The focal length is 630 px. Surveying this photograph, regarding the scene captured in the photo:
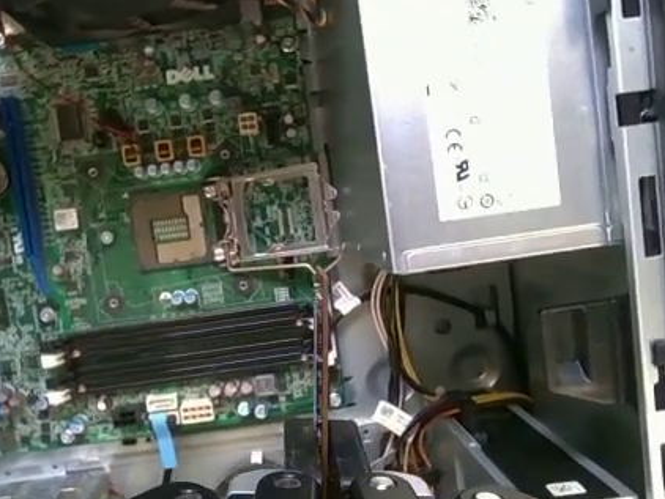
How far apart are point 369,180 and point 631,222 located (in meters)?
0.09

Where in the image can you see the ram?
(323, 340)

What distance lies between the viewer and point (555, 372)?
227 mm

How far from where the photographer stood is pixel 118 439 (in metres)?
0.35

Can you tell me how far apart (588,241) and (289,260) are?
16.9cm

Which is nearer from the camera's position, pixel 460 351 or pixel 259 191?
pixel 259 191

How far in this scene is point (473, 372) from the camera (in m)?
0.38

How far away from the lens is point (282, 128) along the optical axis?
34.9cm

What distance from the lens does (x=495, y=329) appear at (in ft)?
1.24

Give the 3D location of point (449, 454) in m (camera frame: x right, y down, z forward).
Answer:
(0.060, 0.106, 0.324)

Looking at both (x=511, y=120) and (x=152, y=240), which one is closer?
(x=511, y=120)

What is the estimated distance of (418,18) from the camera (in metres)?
0.21

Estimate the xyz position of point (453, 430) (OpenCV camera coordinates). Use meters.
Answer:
(0.060, 0.091, 0.315)

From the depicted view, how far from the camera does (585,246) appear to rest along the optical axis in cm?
22.5

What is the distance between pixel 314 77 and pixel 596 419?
8.87 inches

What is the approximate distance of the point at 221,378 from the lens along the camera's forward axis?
349 millimetres

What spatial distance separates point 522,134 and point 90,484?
0.965 feet

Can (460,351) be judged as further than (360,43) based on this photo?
Yes
